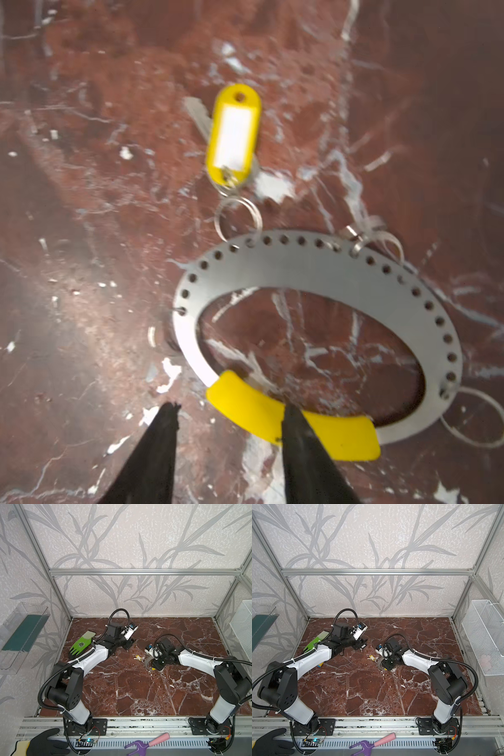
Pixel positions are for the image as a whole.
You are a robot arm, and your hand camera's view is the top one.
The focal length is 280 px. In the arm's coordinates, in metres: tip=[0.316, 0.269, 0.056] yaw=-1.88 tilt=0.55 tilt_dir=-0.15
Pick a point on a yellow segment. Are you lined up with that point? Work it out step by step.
Yellow segment: at (347, 436)
Spot straight below the gripper: (231, 371)
Offset right in the picture: about 0.054 m
Offset up in the picture: about -0.025 m
Picture right, in the arm's axes = (cos(yaw), sin(yaw)) = (cos(-1.88), sin(-1.88)) = (-0.304, -0.953)
Picture up, in the arm's axes = (-sin(yaw), cos(yaw)) = (0.953, -0.304)
Move = offset right * picture right + offset up * picture up = 0.054 * (-0.304, -0.953) + (-0.025) * (0.953, -0.304) = (-0.040, -0.044) m
New position = tip + move = (0.316, 0.269) + (-0.040, -0.044) = (0.276, 0.225) m
Distance to move = sqrt((-0.040)^2 + (-0.044)^2) = 0.059 m
Lined up (within 0.02 m)? 0.059 >= 0.02, so no
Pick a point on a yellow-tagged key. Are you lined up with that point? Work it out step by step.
Yellow-tagged key: at (234, 131)
Spot straight below the gripper: (231, 371)
Offset right in the picture: about 0.002 m
Offset up in the picture: about 0.111 m
Picture right, in the arm's axes = (cos(yaw), sin(yaw)) = (cos(-1.88), sin(-1.88)) = (-0.304, -0.953)
Picture up, in the arm's axes = (-sin(yaw), cos(yaw)) = (0.953, -0.304)
Move = offset right * picture right + offset up * picture up = 0.002 * (-0.304, -0.953) + 0.111 * (0.953, -0.304) = (0.105, -0.036) m
New position = tip + move = (0.316, 0.269) + (0.105, -0.036) = (0.421, 0.233) m
Distance to move = sqrt(0.105^2 + (-0.036)^2) = 0.111 m
Lined up (within 0.02 m)? 0.111 >= 0.02, so no
